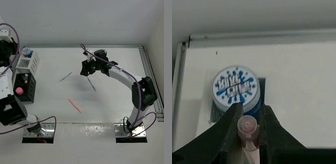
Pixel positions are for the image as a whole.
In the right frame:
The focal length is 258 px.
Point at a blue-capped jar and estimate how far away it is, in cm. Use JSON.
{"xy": [236, 88], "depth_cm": 33.5}
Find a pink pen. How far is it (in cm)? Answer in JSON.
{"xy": [247, 128], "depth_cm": 11.2}
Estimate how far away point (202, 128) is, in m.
0.347
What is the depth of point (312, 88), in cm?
51.6
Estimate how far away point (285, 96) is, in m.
0.509
